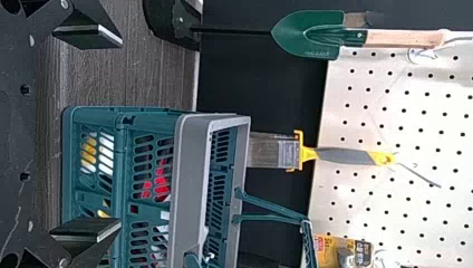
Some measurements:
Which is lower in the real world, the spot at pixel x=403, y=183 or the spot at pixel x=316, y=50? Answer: spot at pixel x=316, y=50
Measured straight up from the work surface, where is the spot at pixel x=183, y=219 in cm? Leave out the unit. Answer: 14.1
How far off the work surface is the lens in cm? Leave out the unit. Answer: 22.6
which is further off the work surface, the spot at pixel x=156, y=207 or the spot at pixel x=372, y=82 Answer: spot at pixel x=372, y=82
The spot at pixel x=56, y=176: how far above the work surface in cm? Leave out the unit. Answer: 0.0
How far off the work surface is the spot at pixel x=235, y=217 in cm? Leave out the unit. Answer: 15.1
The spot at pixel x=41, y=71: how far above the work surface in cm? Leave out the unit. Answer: 0.0
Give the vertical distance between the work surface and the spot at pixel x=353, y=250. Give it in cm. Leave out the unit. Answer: 33.5
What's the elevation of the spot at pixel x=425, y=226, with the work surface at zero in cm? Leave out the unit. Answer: 45.8
